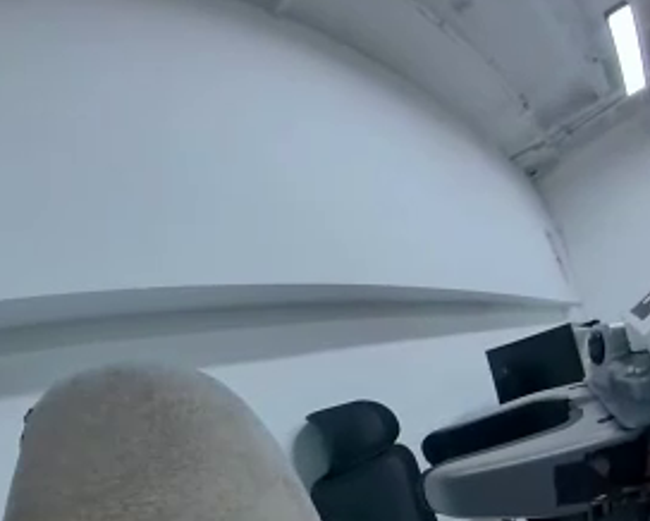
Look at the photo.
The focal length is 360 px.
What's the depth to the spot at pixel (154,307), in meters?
The camera is 0.741 m from the spot at pixel (154,307).
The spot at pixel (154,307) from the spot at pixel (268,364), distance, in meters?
Around 0.360 m.
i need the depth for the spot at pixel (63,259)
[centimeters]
It's about 55.1 cm away.
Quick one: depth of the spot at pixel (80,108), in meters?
Looks like 0.765 m.
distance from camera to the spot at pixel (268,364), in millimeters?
The camera is 949 mm from the spot at pixel (268,364).
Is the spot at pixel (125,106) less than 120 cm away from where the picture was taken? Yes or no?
Yes.
